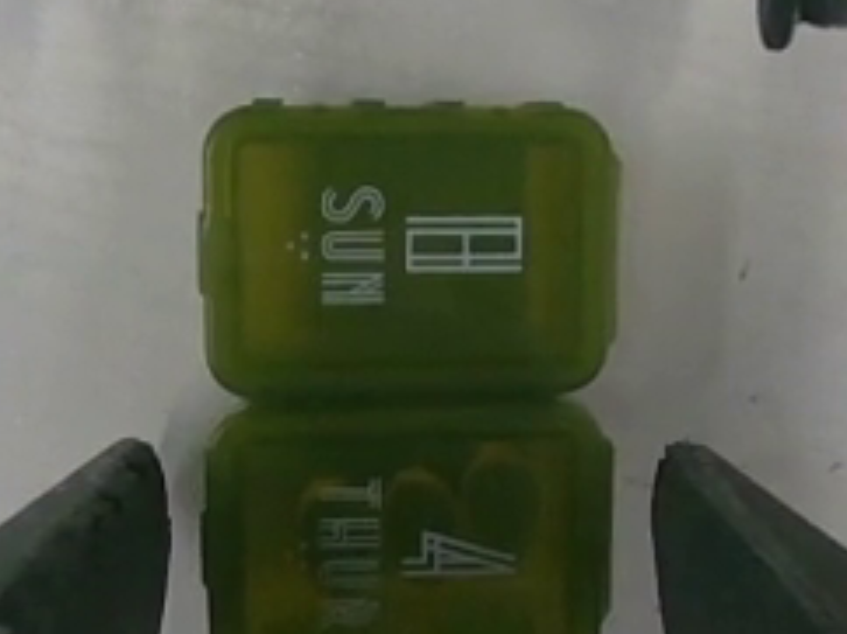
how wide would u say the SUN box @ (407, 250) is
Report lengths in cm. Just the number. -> 2.8
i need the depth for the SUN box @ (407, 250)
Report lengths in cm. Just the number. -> 13.4
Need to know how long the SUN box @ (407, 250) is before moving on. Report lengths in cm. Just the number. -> 4.1
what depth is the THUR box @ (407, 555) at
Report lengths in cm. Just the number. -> 13.7
